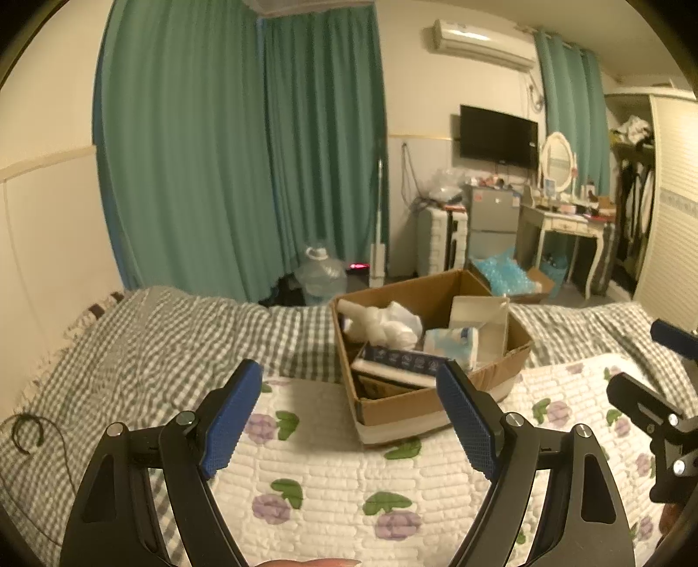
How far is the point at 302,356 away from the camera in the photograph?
0.43 metres

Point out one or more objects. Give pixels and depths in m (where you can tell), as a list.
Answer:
- grey checked blanket [153,349]: 0.415 m
- dark blue tissue pack [402,360]: 0.292 m
- water jug [321,275]
- white paper bag [484,323]: 0.307 m
- white plush toy [375,323]: 0.330 m
- pale blue soft pack [452,345]: 0.305 m

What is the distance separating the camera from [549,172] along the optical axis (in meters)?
1.60

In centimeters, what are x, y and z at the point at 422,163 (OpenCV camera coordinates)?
(57.1, -98.4, 181.5)

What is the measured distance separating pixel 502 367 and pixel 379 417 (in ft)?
0.47

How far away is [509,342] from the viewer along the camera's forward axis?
0.29 meters

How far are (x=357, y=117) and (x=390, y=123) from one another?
0.833 feet

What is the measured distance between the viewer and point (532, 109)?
4.721 feet

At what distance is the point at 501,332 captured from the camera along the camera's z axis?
291 mm

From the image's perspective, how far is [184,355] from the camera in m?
0.41

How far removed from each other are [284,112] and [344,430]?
2165 mm

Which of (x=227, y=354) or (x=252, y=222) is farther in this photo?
(x=252, y=222)

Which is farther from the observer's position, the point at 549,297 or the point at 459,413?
the point at 549,297

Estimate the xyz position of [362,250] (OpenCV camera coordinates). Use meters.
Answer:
(0.133, -0.360, 2.243)

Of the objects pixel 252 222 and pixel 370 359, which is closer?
pixel 370 359

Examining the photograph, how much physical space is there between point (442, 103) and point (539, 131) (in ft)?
2.93

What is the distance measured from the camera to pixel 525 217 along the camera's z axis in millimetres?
1741

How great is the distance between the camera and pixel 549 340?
15.80 inches
